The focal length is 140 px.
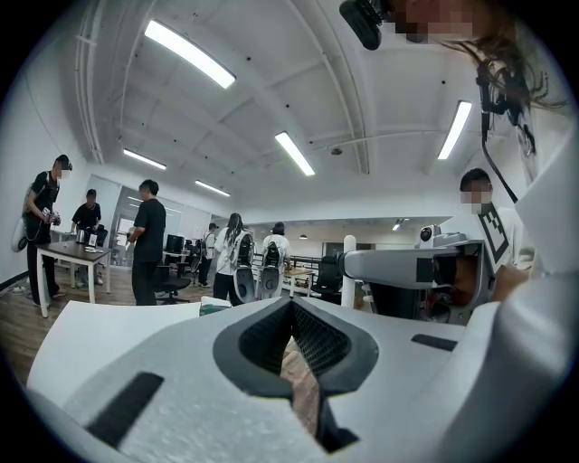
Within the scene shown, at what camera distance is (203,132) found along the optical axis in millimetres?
2771

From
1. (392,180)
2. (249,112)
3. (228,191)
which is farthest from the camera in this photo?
(228,191)

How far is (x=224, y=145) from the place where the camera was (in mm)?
3320

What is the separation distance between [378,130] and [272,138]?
2.476 m

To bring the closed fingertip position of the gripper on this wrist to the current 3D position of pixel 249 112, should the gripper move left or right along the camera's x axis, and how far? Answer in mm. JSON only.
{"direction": "left", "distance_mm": 897}

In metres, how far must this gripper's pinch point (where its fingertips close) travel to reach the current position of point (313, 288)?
3.316

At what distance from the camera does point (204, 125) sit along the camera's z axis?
2.545 metres

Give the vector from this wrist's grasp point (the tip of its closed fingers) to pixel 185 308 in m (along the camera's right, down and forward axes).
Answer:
(-0.660, 0.431, 0.543)

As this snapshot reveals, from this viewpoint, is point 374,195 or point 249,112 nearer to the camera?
point 249,112

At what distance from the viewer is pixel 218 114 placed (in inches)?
90.67

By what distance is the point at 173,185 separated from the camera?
12.698ft

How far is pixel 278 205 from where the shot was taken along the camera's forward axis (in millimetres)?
4819

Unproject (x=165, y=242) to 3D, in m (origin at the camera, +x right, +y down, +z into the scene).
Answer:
(-4.209, 0.406, 3.631)

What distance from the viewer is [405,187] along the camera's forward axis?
2.937 m

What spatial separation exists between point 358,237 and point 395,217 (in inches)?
120.40

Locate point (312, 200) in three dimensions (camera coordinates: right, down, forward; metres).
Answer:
(0.689, -0.959, 4.199)

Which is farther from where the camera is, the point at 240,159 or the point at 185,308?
the point at 240,159

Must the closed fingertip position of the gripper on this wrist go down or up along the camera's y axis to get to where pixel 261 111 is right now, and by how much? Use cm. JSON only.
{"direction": "up", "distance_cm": 257.4}

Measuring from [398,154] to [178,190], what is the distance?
6959 mm

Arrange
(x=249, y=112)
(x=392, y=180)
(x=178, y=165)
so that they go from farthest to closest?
(x=178, y=165) → (x=392, y=180) → (x=249, y=112)

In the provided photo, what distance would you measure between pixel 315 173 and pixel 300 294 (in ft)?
10.994

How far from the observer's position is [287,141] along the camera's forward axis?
2.020m

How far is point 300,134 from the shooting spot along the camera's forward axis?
2757 mm

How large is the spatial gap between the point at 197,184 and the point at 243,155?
2.463 meters

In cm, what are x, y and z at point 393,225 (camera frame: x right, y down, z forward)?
(464.7, -23.3, 536.1)

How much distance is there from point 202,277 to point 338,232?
5.190m

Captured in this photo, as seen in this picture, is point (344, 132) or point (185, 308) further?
point (344, 132)
